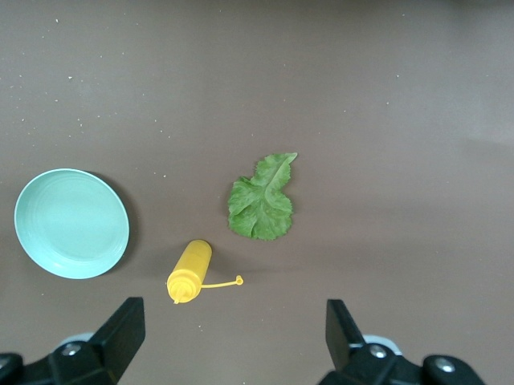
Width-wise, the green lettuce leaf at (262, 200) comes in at 0.099 meters.
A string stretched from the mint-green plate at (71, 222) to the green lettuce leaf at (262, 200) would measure 0.346 meters.
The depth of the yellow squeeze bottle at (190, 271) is 0.434 meters.
